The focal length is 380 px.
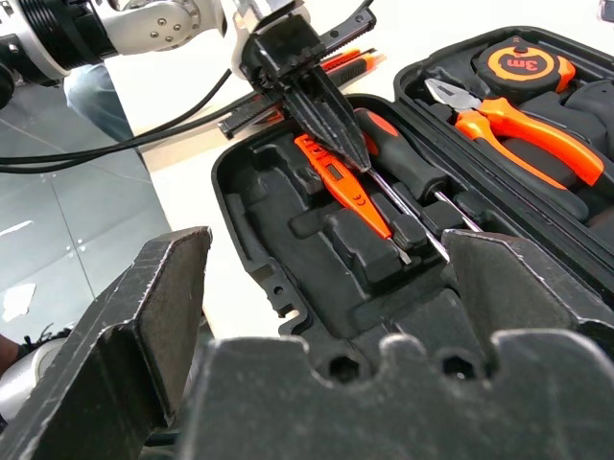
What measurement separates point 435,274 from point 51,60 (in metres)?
0.284

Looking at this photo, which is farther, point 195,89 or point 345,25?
point 195,89

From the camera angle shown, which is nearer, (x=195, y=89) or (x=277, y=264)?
(x=277, y=264)

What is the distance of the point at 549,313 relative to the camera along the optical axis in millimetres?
63

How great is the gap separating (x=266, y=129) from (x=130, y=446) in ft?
0.772

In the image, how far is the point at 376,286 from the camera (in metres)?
0.205

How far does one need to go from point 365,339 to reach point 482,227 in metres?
0.094

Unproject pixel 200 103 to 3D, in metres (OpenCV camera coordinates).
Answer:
(-0.093, -0.114, 0.345)

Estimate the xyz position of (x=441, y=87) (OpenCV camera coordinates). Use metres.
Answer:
(0.104, -0.105, 0.280)

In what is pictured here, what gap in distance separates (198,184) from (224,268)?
84 mm

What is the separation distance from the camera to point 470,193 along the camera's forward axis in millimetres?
222

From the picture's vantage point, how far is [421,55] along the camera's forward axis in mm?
344

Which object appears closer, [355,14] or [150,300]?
[150,300]

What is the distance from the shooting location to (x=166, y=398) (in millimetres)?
68

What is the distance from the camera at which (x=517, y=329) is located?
7.0cm

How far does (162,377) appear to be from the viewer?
0.216 feet

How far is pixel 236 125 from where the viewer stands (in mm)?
286

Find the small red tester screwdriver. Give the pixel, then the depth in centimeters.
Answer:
(345,187), 24.0 centimeters
